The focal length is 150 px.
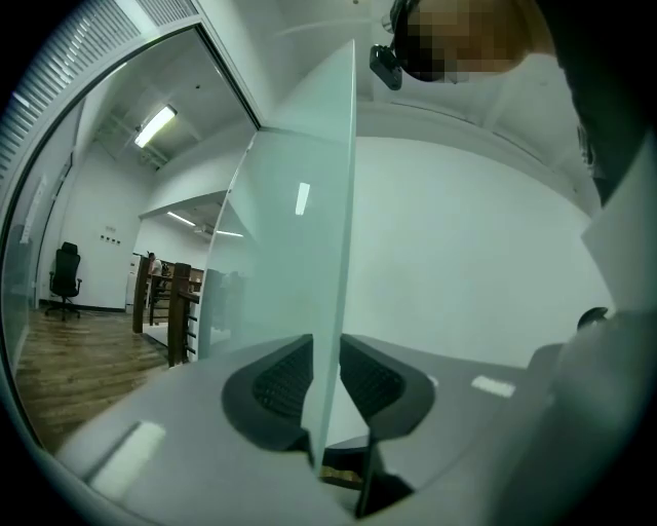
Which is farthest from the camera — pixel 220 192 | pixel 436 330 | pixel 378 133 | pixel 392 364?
pixel 220 192

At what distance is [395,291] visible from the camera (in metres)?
0.74

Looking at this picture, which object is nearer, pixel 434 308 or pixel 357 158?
pixel 434 308

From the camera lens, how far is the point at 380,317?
0.74 meters

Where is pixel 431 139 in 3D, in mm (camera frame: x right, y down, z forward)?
(800, -951, 877)

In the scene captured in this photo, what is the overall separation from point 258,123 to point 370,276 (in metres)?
1.26

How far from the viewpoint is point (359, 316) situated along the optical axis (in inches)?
30.17

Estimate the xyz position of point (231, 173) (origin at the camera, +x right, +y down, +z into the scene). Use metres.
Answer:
(-1.126, -1.033, 1.484)

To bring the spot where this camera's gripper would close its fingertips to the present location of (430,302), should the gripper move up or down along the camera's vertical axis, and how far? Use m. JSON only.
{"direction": "down", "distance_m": 0.152}

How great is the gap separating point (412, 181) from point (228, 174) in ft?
6.21

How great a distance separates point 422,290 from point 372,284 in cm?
26.0

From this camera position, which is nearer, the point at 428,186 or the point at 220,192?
the point at 428,186

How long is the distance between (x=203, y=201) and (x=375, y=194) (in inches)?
82.88

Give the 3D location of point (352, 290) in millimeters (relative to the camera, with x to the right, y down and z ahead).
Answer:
(125, 147, 783)

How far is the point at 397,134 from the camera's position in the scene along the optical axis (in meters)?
0.93

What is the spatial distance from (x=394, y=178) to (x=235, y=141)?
222.6cm

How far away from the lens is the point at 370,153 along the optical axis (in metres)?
0.97

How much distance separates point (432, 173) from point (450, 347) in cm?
105.0

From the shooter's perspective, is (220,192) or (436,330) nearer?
(436,330)

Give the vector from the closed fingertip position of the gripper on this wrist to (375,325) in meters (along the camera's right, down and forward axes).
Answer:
(0.230, 0.270, 0.627)

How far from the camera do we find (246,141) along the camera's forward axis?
62.69 inches

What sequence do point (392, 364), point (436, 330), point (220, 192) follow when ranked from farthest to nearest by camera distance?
1. point (220, 192)
2. point (436, 330)
3. point (392, 364)

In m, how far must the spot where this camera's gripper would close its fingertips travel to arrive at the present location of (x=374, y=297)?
0.70

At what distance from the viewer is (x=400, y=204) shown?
820mm

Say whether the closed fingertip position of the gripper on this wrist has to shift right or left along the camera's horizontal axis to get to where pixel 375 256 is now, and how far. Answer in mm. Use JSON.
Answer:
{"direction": "right", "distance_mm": 239}

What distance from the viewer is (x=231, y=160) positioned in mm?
1548

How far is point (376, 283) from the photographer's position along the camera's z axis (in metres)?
0.77
